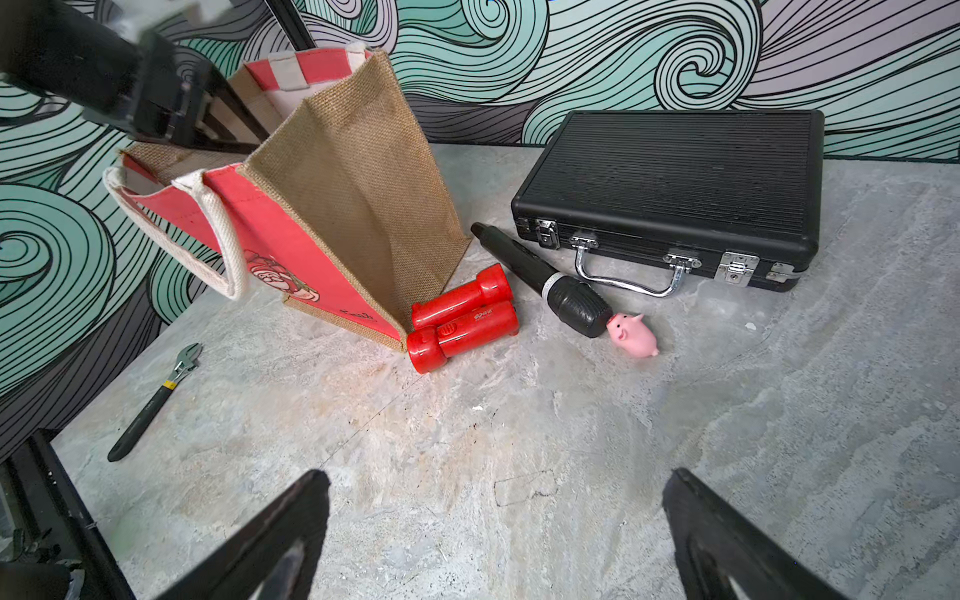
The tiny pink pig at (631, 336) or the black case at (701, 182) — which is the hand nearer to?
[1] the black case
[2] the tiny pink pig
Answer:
[2] the tiny pink pig
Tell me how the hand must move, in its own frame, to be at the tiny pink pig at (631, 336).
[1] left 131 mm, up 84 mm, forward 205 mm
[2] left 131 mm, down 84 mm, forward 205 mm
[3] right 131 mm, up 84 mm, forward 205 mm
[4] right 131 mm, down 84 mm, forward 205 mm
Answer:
[4] right 131 mm, down 84 mm, forward 205 mm
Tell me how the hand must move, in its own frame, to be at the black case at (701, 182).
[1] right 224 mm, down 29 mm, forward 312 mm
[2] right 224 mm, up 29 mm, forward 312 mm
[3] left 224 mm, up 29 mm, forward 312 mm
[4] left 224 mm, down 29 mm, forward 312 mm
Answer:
[2] right 224 mm, up 29 mm, forward 312 mm
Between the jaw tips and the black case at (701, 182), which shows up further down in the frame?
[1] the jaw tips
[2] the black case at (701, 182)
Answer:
[1] the jaw tips
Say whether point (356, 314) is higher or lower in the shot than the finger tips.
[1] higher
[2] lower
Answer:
[1] higher
